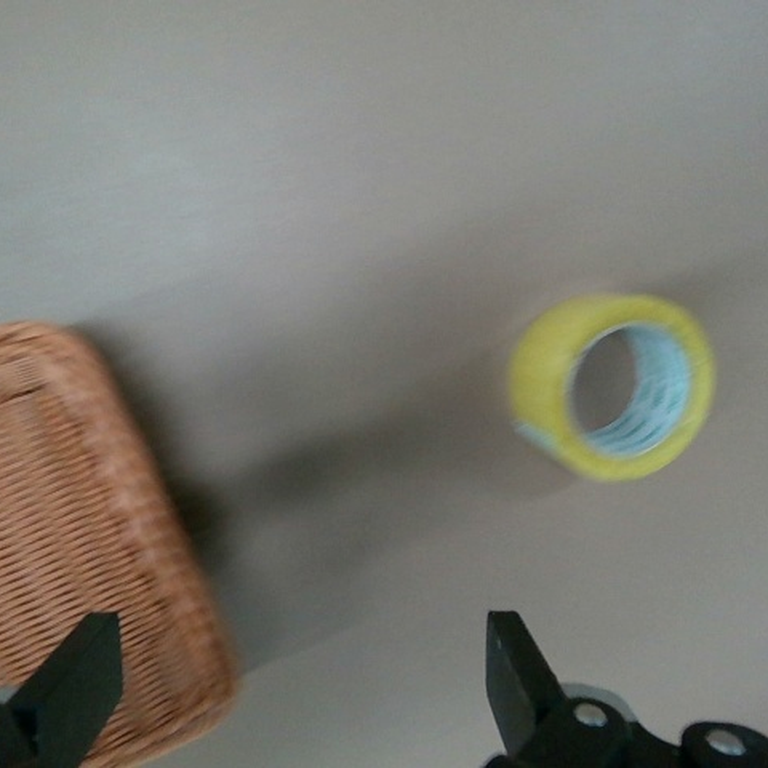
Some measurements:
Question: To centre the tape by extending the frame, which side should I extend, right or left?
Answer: Right.

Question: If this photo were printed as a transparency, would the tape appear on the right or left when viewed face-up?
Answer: Right.

